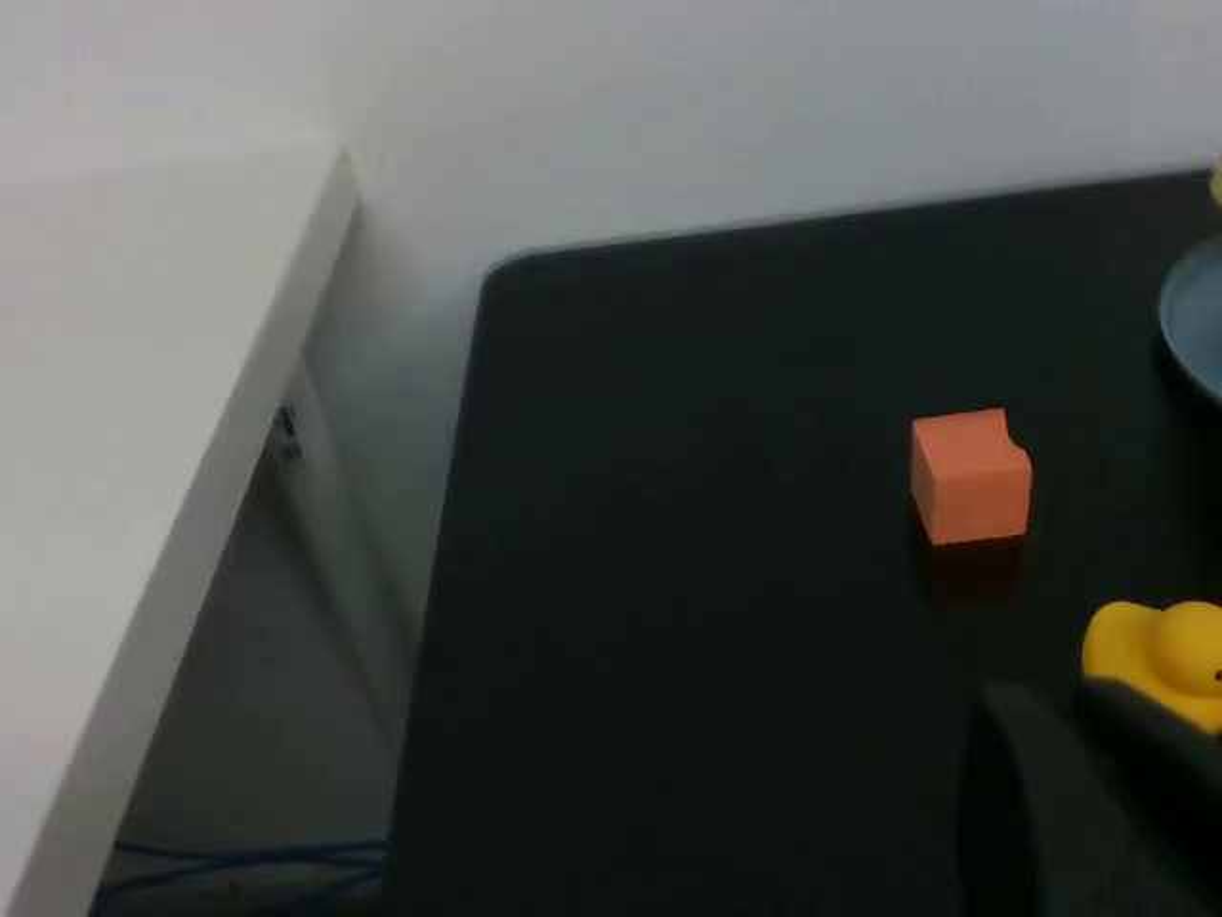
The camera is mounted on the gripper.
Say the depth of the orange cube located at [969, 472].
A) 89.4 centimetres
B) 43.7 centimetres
B) 43.7 centimetres
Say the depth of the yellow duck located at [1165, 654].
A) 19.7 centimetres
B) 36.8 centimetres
B) 36.8 centimetres
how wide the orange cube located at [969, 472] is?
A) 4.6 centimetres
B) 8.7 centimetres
A) 4.6 centimetres
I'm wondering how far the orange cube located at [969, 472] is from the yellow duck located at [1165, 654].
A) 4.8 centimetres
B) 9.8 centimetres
B) 9.8 centimetres
